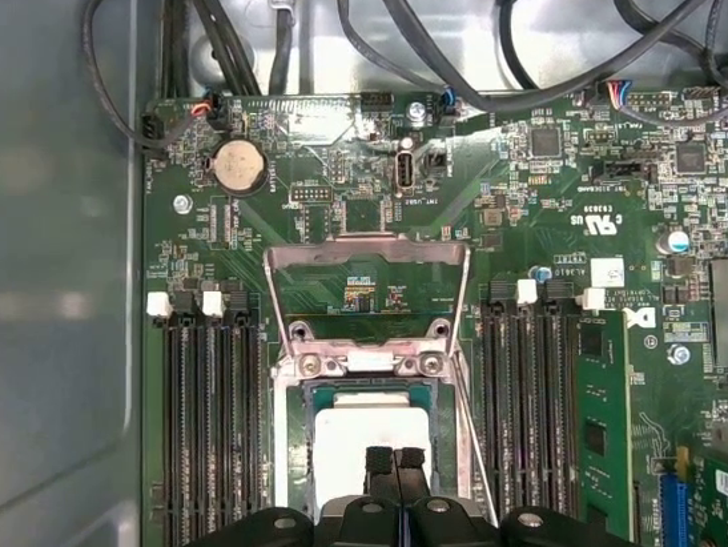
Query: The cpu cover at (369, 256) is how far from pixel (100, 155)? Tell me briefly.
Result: A string stretched from pixel (100, 155) to the cpu cover at (369, 256) would measure 10.4cm.
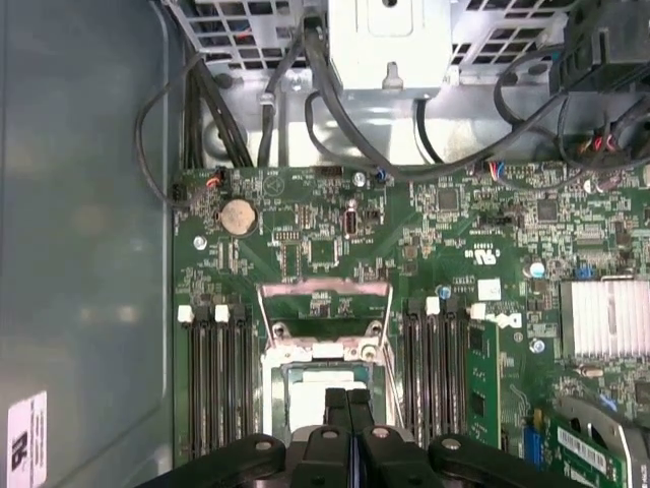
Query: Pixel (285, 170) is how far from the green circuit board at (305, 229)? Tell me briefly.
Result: A string stretched from the green circuit board at (305, 229) to pixel (285, 170) would measure 3.7cm.
